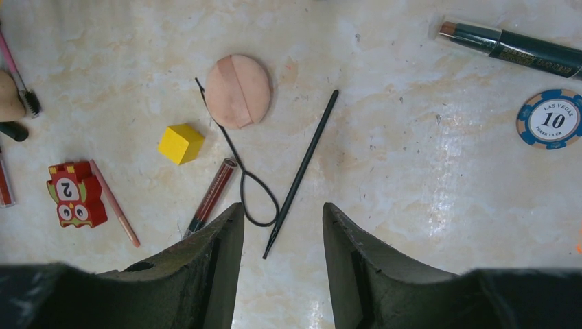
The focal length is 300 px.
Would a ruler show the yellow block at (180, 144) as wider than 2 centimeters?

yes

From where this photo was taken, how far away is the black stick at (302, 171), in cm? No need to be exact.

25 centimeters or so.

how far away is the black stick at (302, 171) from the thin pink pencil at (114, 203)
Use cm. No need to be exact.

Estimated: 21 centimeters.

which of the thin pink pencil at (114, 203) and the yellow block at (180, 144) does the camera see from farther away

The thin pink pencil, by depth.

